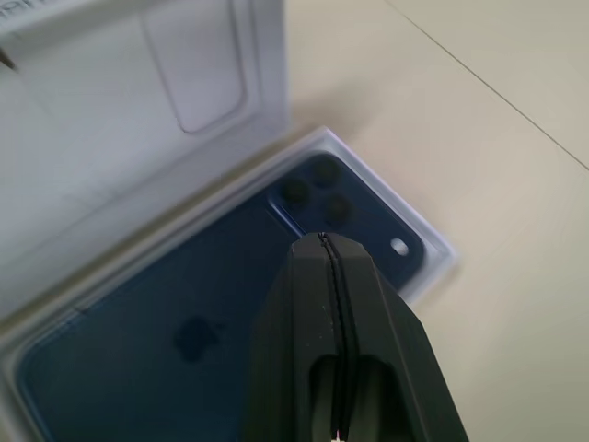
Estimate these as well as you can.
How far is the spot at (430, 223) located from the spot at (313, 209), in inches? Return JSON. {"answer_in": 2.3}
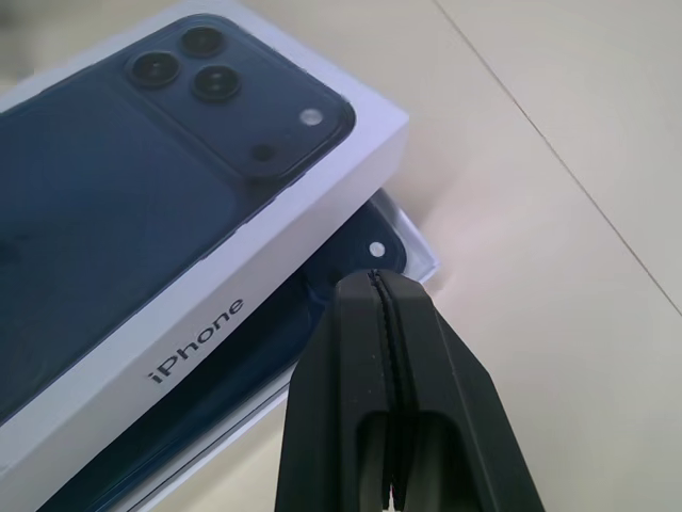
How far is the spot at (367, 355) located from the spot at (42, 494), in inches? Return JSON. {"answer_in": 3.6}
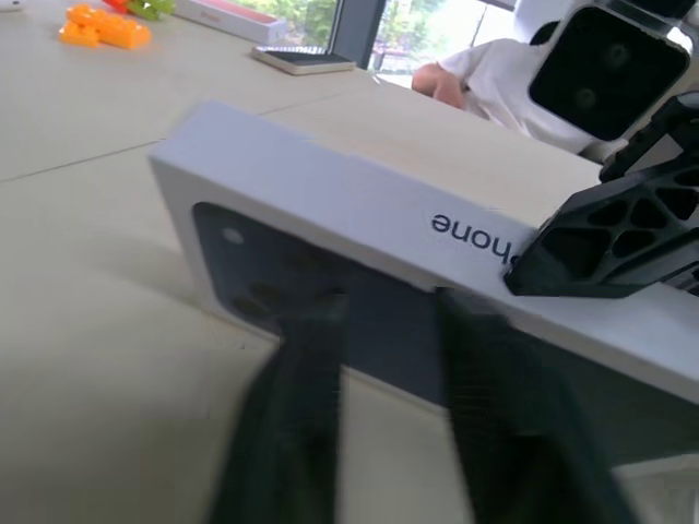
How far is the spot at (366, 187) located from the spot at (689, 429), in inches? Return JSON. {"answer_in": 4.1}
